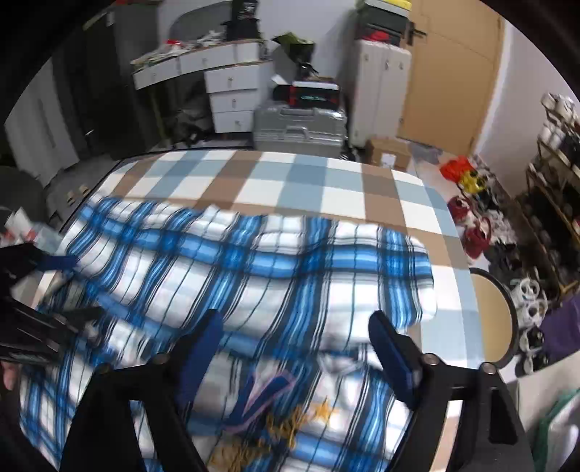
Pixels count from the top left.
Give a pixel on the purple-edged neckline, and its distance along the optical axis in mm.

269,392, 157 mm

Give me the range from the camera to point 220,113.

Somewhere near 1110 mm.

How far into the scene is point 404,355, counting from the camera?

Point 404,355 sits about 70 mm away.

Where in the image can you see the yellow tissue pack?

This photo doesn't show any yellow tissue pack.

